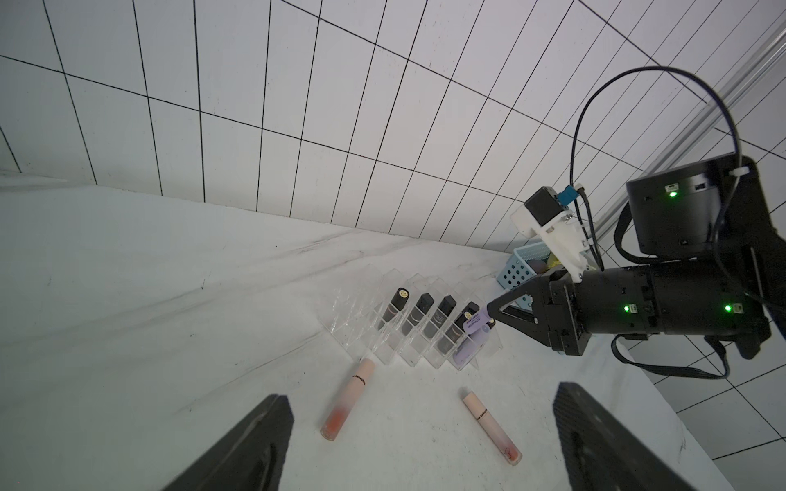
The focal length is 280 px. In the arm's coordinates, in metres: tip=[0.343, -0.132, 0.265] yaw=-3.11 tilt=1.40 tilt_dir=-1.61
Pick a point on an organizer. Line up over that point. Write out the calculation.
Organizer: at (397, 321)
Spot straight below the gripper: below the picture
Gap right in the picture ≈ 0.077 m
Gap up in the picture ≈ 0.209 m
Picture right, in the arm's axes = (cos(yaw), sin(yaw)) = (cos(-3.11), sin(-3.11)) = (-1.000, -0.032)
Picture up, in the arm's axes = (-sin(yaw), cos(yaw)) = (0.032, -1.000)
Move = gap right × picture right + gap up × picture up = 0.077 × (-1.000, -0.032) + 0.209 × (0.032, -1.000) = (-0.070, -0.211) m
Goal = tip + move = (0.343, -0.132) + (-0.070, -0.211) = (0.273, -0.343) m
Distance to move = √((-0.070)² + (-0.211)²) = 0.222 m
Lined up before moving (within 0.02 m)? 0.222 ≥ 0.02, so no
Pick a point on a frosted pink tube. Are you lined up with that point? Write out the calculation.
Frosted pink tube: at (495, 432)
Spot straight below the gripper: below the picture
Gap right in the picture ≈ 0.227 m
Gap up in the picture ≈ 0.105 m
Picture right, in the arm's axes = (cos(yaw), sin(yaw)) = (cos(-3.11), sin(-3.11)) = (-1.000, -0.032)
Picture up, in the arm's axes = (-sin(yaw), cos(yaw)) = (0.032, -1.000)
Move = gap right × picture right + gap up × picture up = 0.227 × (-1.000, -0.032) + 0.105 × (0.032, -1.000) = (-0.224, -0.112) m
Goal = tip + move = (0.343, -0.132) + (-0.224, -0.112) = (0.119, -0.244) m
Distance to move = √((-0.224)² + (-0.112)²) = 0.250 m
Lined up (within 0.02 m)? 0.250 ≥ 0.02, so no
